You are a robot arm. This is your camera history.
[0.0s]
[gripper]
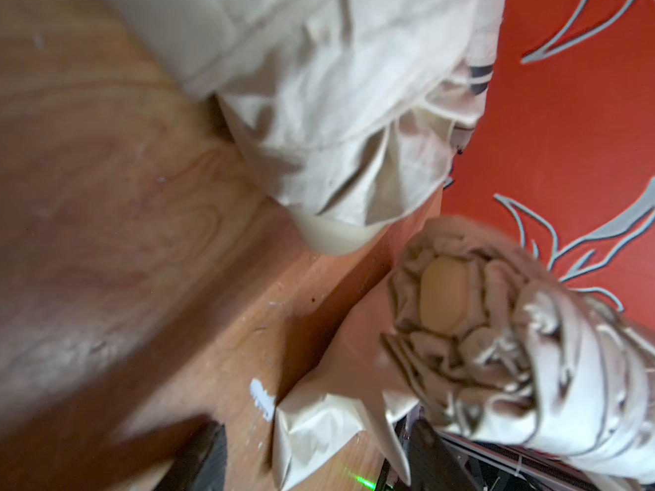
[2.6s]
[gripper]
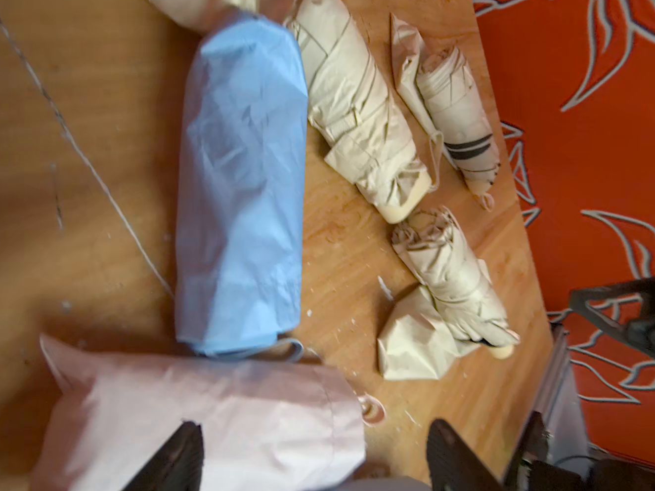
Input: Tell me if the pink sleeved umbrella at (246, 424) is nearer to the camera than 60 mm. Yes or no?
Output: no
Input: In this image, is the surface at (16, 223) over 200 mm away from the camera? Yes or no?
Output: no
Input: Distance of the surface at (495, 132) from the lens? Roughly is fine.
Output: 525 mm
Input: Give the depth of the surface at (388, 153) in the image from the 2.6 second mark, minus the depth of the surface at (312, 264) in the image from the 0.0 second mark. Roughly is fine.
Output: 126 mm
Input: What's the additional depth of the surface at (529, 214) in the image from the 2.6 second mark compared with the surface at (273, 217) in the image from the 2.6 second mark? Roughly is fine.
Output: 459 mm
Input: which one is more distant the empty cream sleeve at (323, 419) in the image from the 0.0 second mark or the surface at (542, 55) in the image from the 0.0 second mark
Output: the surface at (542, 55) in the image from the 0.0 second mark
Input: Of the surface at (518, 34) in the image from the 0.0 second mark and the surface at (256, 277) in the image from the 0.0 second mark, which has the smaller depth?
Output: the surface at (256, 277) in the image from the 0.0 second mark
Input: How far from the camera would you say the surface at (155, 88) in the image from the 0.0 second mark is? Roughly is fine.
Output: 60 mm
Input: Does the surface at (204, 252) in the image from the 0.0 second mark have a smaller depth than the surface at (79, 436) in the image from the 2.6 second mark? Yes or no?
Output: yes
